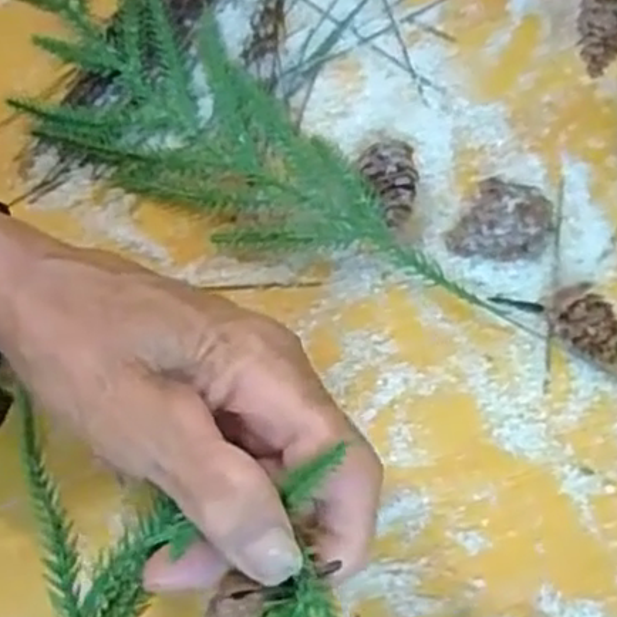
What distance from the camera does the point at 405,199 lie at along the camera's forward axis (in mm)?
360

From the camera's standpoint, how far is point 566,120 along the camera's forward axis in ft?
1.31

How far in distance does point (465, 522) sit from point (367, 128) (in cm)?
16.6

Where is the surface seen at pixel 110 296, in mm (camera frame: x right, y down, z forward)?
(-53, -3, 245)

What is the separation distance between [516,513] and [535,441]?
28 millimetres

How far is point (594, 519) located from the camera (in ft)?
1.09

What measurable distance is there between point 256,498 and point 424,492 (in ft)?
0.36

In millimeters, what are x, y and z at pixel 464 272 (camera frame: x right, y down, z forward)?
(60, -14, 365)

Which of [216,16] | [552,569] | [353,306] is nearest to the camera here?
[552,569]

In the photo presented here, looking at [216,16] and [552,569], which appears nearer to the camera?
[552,569]

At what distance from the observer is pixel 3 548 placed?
0.32 m

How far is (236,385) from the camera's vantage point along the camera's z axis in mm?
247

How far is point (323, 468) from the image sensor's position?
9.59 inches

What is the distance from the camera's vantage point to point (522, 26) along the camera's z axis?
0.41m

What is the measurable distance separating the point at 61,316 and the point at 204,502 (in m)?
0.06

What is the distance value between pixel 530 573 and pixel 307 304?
0.12 metres

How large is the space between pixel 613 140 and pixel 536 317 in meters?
0.09

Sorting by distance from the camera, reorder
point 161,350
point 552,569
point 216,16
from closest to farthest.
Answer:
point 161,350, point 552,569, point 216,16

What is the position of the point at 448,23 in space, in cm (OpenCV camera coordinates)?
(6.2, -12.7, 41.8)

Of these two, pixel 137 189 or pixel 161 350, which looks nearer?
pixel 161 350

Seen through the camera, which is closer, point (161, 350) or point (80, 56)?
point (161, 350)

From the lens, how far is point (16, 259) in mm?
251

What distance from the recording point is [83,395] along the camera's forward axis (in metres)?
0.23
